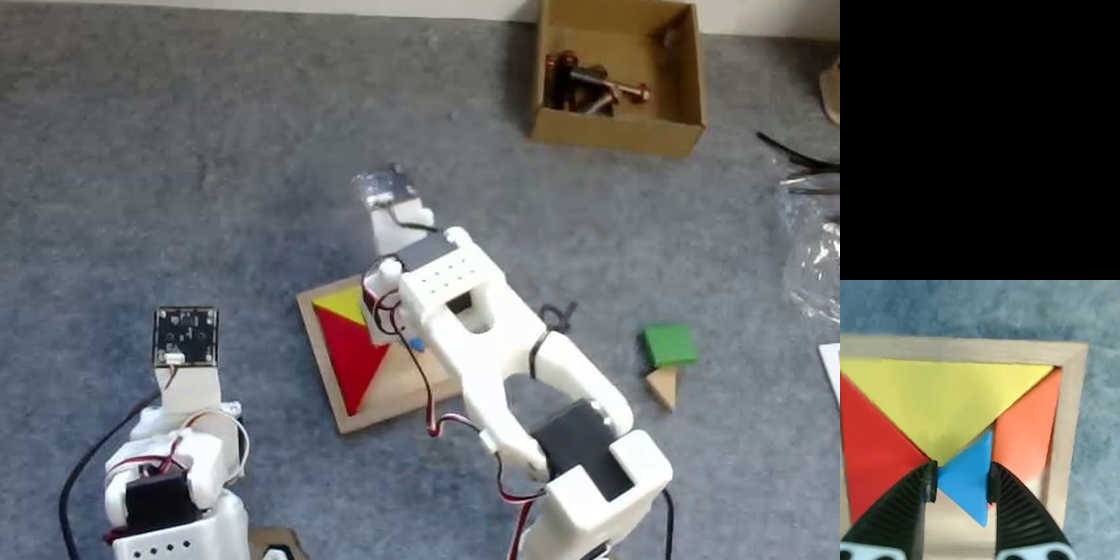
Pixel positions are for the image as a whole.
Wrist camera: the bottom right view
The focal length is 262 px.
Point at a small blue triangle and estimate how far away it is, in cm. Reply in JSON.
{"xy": [966, 496], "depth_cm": 11.6}
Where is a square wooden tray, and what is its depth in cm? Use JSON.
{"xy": [949, 349], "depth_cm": 11.3}
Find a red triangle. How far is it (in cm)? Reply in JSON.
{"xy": [875, 449], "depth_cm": 12.6}
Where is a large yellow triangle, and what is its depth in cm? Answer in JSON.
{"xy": [943, 402], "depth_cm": 11.9}
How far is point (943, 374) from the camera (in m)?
0.116
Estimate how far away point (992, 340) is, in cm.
11.1
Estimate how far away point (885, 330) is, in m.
0.121
